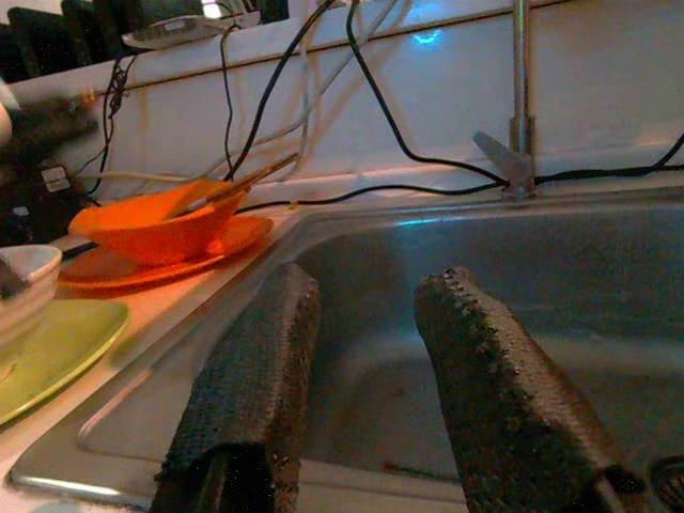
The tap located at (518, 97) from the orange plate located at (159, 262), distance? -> 41.7 cm.
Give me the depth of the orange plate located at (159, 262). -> 44.5 cm.
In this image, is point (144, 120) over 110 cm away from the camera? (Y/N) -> N.
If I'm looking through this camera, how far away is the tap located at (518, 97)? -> 45.1 cm.
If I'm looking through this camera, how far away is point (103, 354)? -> 29.6 cm.
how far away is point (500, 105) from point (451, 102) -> 5.6 cm.
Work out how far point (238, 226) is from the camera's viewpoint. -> 50.5 cm.
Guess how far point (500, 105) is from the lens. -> 49.1 cm.
